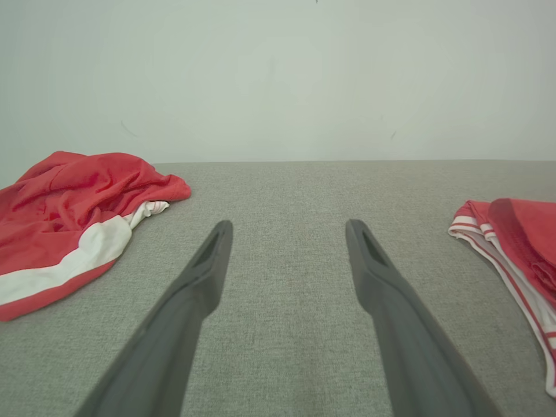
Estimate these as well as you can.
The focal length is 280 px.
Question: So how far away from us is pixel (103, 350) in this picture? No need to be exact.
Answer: ~19 centimetres

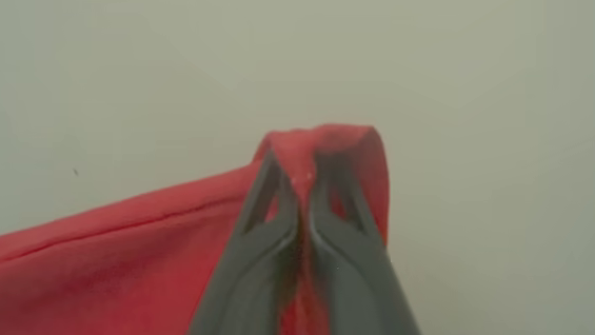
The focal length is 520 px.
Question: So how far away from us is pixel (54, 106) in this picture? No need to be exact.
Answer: ~58 centimetres

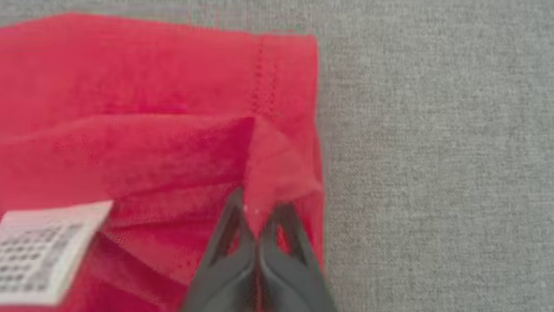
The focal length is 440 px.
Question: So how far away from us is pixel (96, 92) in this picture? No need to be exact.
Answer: ~14 centimetres

